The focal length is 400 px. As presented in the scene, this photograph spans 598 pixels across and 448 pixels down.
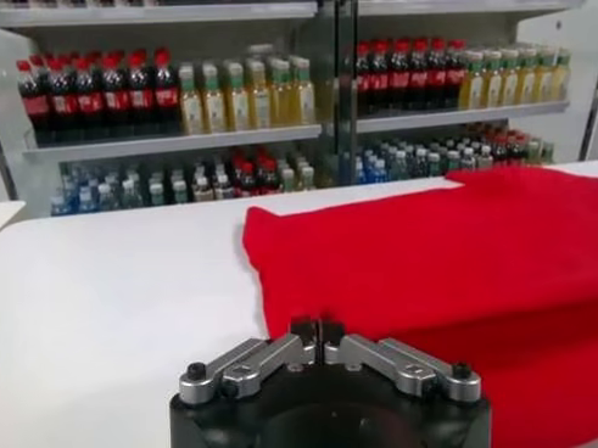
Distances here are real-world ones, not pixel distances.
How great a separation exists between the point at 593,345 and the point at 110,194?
126.0 centimetres

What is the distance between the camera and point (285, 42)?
1.52 meters

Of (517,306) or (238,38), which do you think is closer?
(517,306)

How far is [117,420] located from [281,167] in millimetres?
1239

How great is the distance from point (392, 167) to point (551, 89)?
0.67 metres

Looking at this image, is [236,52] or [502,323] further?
[236,52]

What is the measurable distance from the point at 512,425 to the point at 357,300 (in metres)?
0.14

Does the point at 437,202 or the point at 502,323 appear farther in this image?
the point at 437,202

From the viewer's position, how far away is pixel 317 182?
1.45 m

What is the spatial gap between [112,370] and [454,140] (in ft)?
5.51

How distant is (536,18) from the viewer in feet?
5.47

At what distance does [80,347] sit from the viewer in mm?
288

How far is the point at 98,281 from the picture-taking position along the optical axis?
1.207ft

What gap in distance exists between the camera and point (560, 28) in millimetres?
1565

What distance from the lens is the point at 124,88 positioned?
1165mm

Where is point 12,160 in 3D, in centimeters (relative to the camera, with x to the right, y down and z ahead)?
(-80.7, -18.0, 111.0)

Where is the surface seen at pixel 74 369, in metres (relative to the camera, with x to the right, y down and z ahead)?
(-0.154, 0.100, 0.270)

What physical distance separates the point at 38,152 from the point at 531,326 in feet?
4.22

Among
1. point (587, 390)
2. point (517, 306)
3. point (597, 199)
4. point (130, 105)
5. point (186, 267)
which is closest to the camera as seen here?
point (587, 390)

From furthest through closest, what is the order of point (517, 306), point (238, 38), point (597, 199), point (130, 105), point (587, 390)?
point (238, 38) > point (130, 105) > point (597, 199) > point (517, 306) > point (587, 390)

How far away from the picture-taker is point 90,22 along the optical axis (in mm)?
1088

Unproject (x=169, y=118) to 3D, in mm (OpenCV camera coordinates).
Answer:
(-401, -326, 1241)

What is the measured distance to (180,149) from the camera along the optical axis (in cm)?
123.9
